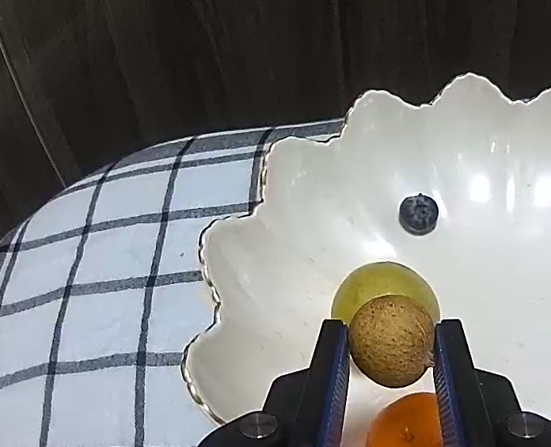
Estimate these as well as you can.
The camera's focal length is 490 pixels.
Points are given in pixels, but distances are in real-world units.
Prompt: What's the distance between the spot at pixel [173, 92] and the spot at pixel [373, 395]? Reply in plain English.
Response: The segment joining the spot at pixel [173, 92] and the spot at pixel [373, 395] has a length of 0.431 meters.

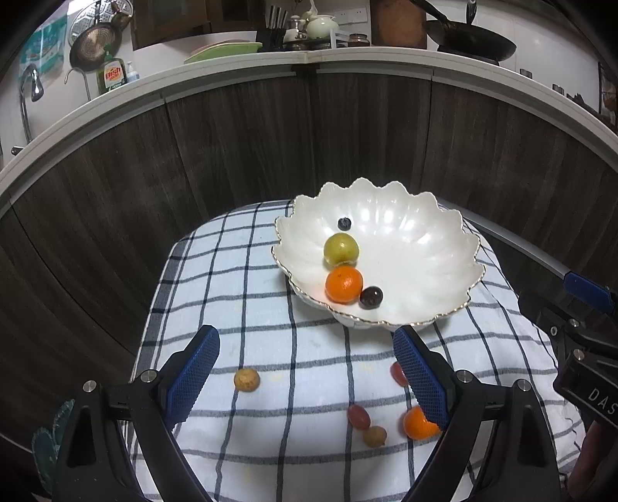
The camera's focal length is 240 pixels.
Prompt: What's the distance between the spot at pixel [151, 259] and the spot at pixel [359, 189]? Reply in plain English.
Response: The segment joining the spot at pixel [151, 259] and the spot at pixel [359, 189] has a length of 0.497 meters.

